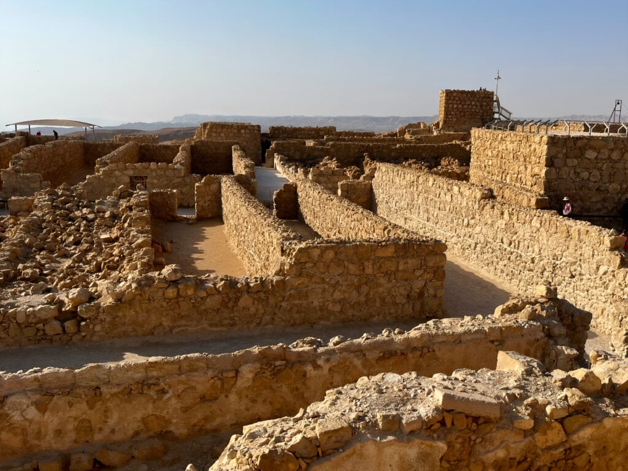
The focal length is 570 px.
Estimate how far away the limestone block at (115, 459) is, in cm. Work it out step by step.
Endpoints: (96, 454), (130, 458)
True size ≈ 27.8 cm
Size in pixels = √((130 − 96)² + (458 − 454)²) = 34 px
Distance = focal length × true size / size in pixels = 570 × 27.8 / 34 = 466.1 cm
